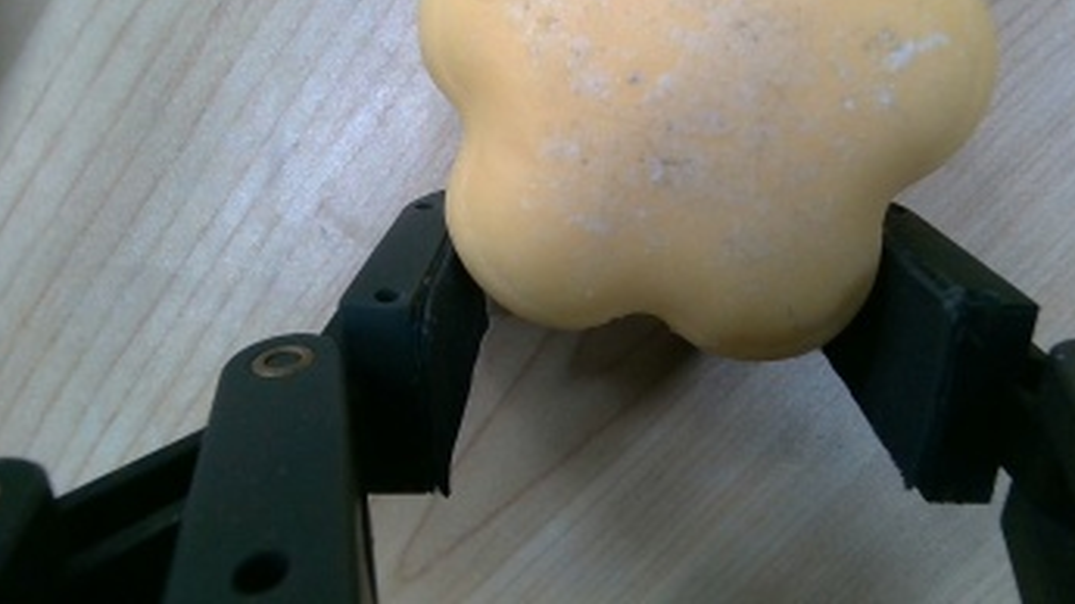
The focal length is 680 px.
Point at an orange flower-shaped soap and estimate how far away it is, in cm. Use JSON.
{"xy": [708, 57], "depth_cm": 6.2}
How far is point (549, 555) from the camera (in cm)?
11.7
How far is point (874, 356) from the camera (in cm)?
7.9
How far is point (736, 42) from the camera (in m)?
0.062
